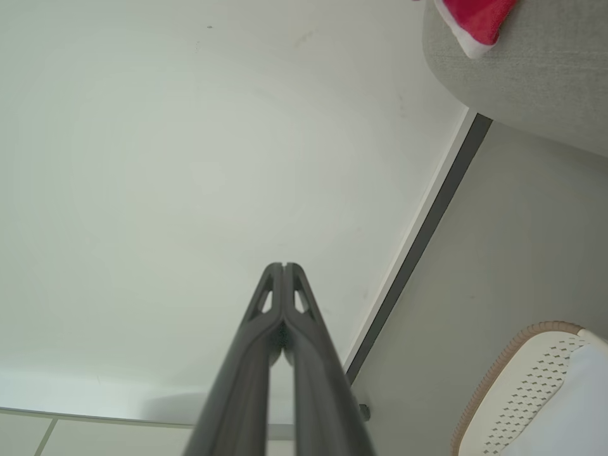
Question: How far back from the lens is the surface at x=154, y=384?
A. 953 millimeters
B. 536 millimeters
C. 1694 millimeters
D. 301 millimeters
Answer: A.

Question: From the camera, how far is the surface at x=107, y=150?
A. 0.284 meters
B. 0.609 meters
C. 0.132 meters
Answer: B.

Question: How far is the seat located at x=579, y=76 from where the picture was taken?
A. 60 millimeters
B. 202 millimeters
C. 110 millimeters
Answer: B.

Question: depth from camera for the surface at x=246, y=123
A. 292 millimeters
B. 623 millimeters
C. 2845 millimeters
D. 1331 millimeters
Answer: B.

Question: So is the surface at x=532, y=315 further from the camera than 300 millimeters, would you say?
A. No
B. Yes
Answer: B.

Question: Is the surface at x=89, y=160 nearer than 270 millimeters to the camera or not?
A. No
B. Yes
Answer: A.

